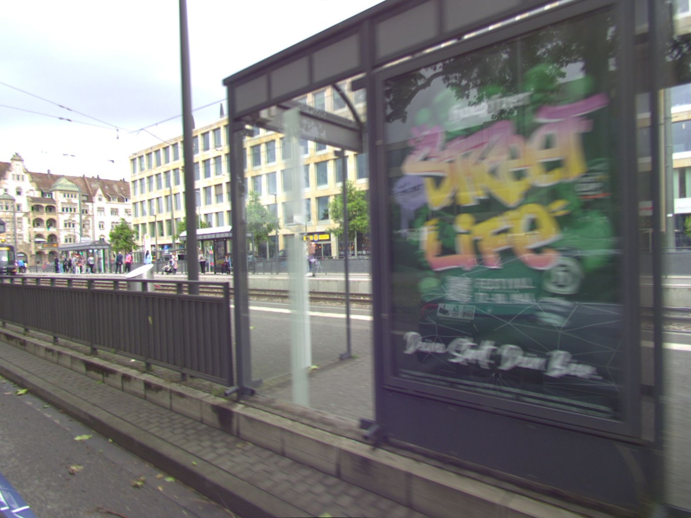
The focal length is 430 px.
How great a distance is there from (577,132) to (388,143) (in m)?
0.96

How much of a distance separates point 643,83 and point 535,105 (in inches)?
16.4

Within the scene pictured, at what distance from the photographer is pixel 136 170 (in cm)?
7247

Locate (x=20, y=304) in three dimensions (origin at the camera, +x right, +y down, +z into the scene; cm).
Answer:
(-557, 76, 715)

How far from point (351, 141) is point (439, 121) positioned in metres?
0.52

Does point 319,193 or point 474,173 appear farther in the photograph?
point 319,193

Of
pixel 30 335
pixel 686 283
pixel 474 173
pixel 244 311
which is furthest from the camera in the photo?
pixel 244 311

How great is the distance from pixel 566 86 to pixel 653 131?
409 millimetres

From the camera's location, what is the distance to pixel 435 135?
7.83ft

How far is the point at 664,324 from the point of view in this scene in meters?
1.73

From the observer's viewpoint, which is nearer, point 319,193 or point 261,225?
point 261,225

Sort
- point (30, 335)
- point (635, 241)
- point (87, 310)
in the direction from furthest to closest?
point (30, 335), point (87, 310), point (635, 241)

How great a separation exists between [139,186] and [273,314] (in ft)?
244

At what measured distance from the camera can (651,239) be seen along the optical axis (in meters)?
1.74

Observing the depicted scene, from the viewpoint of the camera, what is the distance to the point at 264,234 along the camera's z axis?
44275 millimetres

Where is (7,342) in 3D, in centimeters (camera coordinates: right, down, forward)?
(-586, 141, 721)

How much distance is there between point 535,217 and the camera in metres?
2.09

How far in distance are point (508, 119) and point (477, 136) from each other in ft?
0.52

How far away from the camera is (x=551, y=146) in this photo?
205cm

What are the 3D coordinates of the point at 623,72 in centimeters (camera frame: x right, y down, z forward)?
(112, -73, 178)

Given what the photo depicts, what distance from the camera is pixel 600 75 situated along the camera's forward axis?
188 centimetres

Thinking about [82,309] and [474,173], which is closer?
[474,173]

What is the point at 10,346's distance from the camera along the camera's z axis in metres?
7.01
